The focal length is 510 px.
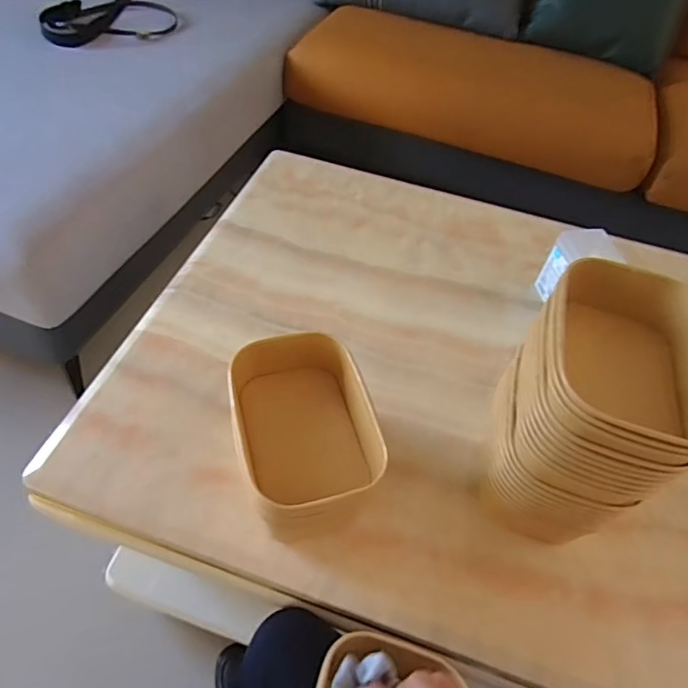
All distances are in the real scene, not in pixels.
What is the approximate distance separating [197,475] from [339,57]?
3.784 feet

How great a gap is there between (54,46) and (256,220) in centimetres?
74.8

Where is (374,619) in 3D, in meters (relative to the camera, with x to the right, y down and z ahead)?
(0.026, 0.242, 0.469)

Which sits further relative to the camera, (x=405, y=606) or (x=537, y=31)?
(x=537, y=31)

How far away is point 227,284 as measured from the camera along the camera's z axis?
671 millimetres

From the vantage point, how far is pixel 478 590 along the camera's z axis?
484 mm

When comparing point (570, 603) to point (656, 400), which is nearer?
point (656, 400)

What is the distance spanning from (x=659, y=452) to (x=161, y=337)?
1.672ft

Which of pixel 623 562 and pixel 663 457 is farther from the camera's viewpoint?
pixel 623 562

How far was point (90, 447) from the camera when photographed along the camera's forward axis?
52.0 centimetres

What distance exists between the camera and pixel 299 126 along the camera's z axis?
141.6 cm

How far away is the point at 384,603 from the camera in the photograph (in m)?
0.472

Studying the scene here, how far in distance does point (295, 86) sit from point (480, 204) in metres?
0.707

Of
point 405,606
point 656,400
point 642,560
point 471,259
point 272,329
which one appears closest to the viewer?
point 656,400

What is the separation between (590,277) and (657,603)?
308 mm

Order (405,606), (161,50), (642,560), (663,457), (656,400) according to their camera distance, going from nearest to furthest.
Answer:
(663,457) < (656,400) < (405,606) < (642,560) < (161,50)

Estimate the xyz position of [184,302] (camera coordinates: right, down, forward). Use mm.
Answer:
(-203, -54, 645)

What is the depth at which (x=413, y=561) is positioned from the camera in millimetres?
485

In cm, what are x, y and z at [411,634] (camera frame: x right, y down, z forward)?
(5.8, 25.1, 46.3)

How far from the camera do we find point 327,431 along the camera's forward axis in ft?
1.640

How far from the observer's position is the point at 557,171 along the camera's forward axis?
1.336m

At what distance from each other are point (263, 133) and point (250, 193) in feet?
2.304

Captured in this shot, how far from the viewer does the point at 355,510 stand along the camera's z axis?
497 millimetres
